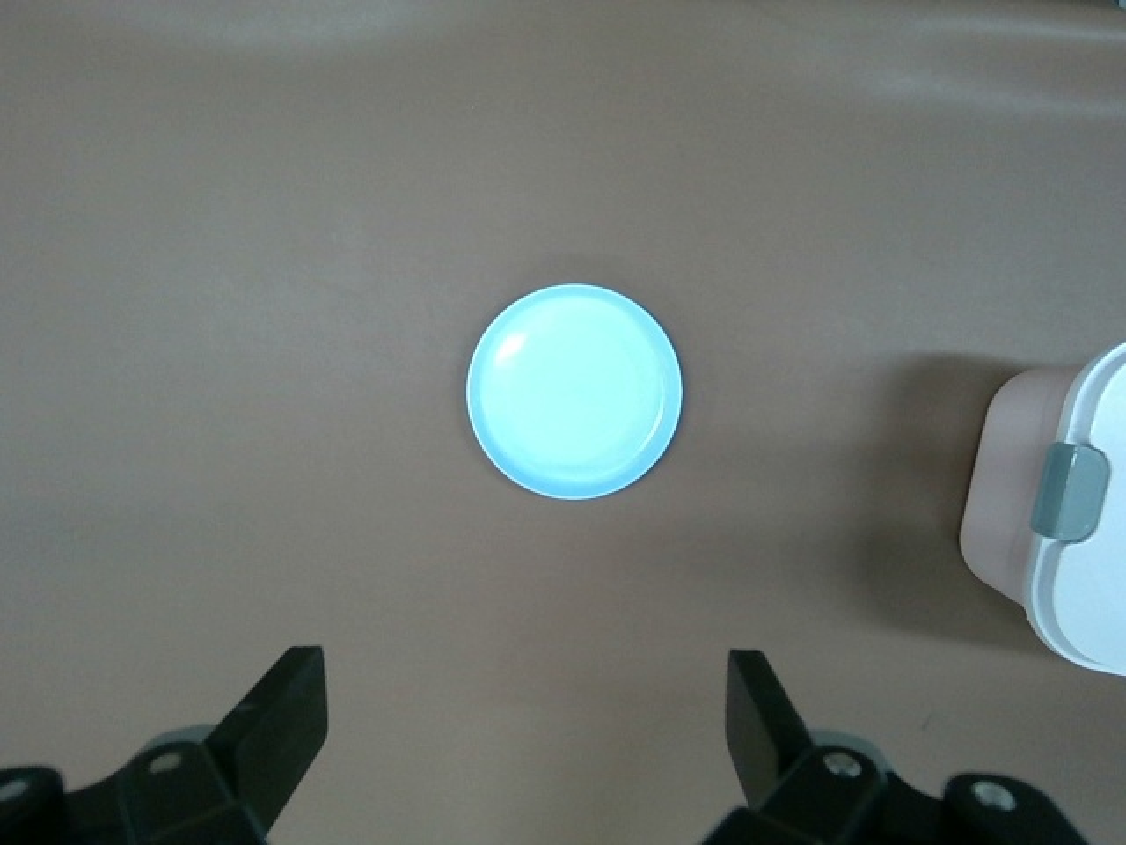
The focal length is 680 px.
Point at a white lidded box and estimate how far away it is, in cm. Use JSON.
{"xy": [1077, 521], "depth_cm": 45.4}
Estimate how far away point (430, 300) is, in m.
0.602
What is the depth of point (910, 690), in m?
0.629
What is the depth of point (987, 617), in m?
0.623
